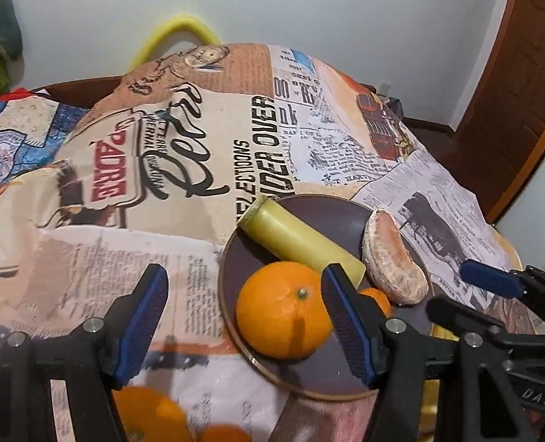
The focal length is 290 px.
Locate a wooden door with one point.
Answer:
(534, 59)

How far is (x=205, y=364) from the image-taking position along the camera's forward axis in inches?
6.83

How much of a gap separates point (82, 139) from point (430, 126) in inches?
91.99

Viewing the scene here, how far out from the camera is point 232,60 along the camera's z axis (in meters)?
0.50

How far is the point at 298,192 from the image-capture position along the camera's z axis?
32.7 cm

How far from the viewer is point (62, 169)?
24.1 centimetres

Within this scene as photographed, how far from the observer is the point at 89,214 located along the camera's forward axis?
0.22 metres

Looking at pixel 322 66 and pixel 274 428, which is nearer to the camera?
pixel 274 428

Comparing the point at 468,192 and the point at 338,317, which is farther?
the point at 468,192

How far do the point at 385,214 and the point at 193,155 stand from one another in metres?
0.24

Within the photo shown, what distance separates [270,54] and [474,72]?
6.733ft

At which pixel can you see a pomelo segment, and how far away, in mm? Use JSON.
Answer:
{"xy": [394, 262], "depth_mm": 238}

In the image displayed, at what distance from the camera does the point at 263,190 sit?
31.5 centimetres

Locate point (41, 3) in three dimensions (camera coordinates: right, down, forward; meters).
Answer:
(-1.058, -1.000, 0.686)

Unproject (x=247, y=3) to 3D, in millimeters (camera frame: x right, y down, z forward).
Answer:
(-93, -1018, 1058)

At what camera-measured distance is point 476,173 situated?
69.15 inches

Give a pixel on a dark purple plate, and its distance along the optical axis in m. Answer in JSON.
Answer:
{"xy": [320, 374], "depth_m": 0.184}

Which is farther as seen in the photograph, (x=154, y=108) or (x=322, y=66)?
(x=322, y=66)

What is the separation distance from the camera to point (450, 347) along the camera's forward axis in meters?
0.07

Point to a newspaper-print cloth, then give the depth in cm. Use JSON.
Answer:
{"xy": [170, 155], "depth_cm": 33.5}

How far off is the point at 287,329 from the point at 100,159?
26.4cm
